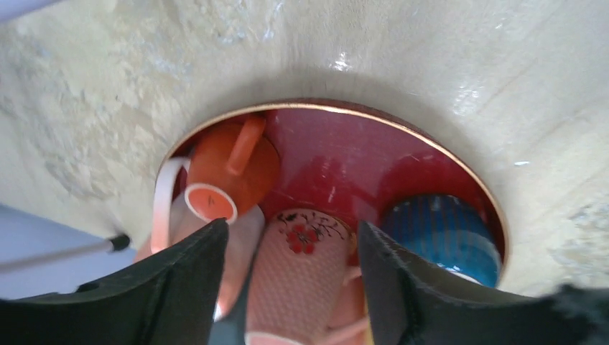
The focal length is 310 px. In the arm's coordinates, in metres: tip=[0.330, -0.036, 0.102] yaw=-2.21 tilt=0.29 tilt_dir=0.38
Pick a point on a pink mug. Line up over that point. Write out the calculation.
Pink mug: at (301, 273)
Going straight down, the gripper lands at: (329, 130)
Gap right in the image ≈ -0.005 m
Gap up in the image ≈ -0.087 m
Image right, in the arm's axes = (cos(yaw), sin(yaw)) = (cos(-2.21), sin(-2.21)) = (-0.597, -0.803)
Image up, in the arm's axes = (-sin(yaw), cos(yaw)) = (0.803, -0.597)
Move = gap right × image right + gap up × image up = -0.005 × (-0.597, -0.803) + (-0.087) × (0.803, -0.597) = (-0.067, 0.056) m
Goal = tip + move = (0.330, -0.036) + (-0.067, 0.056) = (0.263, 0.020) m
Distance to move = √((-0.067)² + 0.056²) = 0.087 m
Lined up before moving (within 0.02 m)? 0.087 ≥ 0.02, so no
